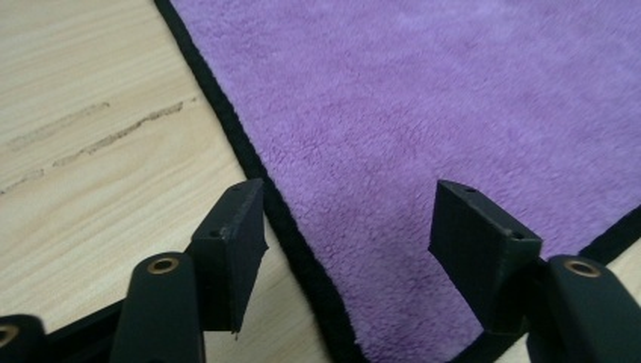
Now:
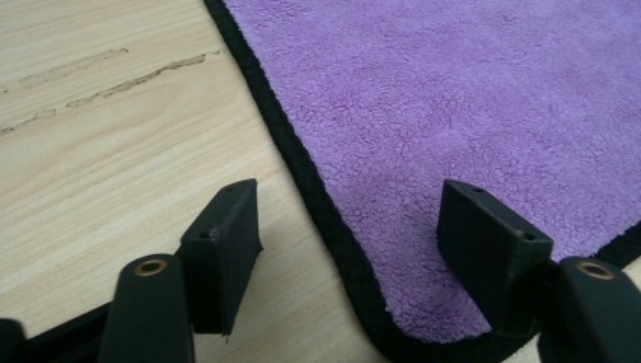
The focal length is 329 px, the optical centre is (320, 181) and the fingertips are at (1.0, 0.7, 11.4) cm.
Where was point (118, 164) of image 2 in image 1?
[105, 218]
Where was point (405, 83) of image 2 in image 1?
[371, 117]
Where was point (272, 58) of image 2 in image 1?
[245, 101]
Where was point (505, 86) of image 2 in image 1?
[466, 114]
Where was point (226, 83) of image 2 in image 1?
[203, 130]
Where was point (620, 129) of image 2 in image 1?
[575, 150]
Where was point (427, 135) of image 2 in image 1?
[392, 167]
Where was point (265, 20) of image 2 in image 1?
[237, 63]
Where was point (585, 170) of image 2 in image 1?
[543, 192]
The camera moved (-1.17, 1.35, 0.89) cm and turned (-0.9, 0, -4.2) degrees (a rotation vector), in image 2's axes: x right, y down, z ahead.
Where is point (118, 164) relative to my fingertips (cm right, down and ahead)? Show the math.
Match in image 1: (105, 218)
Lens distortion: small
Without the rotation = (105, 218) rotated by (0.9, 0, 4.2) degrees = (103, 197)
Disparity in y = 197 − 164 = 33 px
Pixels from centre = 197 − 181 = 16 px
Depth = (focal length × move down − pixels from centre × move ahead) ÷ disparity = (329 × 1.35 − 16 × 0.89) ÷ 33 = (444.15 − 14.24) ÷ 33 = 429.91 ÷ 33 = 13.0 cm
Right of the camera = (x − centre x) × depth ÷ focal length = (118 − 320) × 13.0 ÷ 329 = -8.0 cm
Down from the camera = (y − centre y) × depth ÷ focal length = (164 − 181) × 13.0 ÷ 329 = -0.7 cm
From the fingertips = (right, down, depth) − fingertips = (-8.0, -0.7, 13.0) − (1.0, 0.7, 11.4) = (-9.0, -1.4, 1.6) cm
If I closed now, would that point be between the fingertips? no
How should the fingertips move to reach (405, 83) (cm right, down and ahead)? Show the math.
Match in image 1: (371, 117)
Lens distortion: small
Without the rotation = (371, 117) rotated by (0.9, 0, 4.2) degrees = (376, 116)
Disparity in y = 116 − 83 = 33 px
Pixels from centre = 116 − 181 = -65 px
Depth = (focal length × move down − pixels from centre × move ahead) ÷ disparity = (329 × 1.35 − (-65) × 0.89) ÷ 33 = (444.15 − (-57.85)) ÷ 33 = 502 ÷ 33 = 15.2 cm
Right of the camera = (x − centre x) × depth ÷ focal length = (405 − 320) × 15.2 ÷ 329 = 3.9 cm
Down from the camera = (y − centre y) × depth ÷ focal length = (83 − 181) × 15.2 ÷ 329 = -4.5 cm
From the fingertips = (right, down, depth) − fingertips = (3.9, -4.5, 15.2) − (1.0, 0.7, 11.4) = (2.9, -5.2, 3.8) cm
If I closed now, would that point be between the fingertips? no
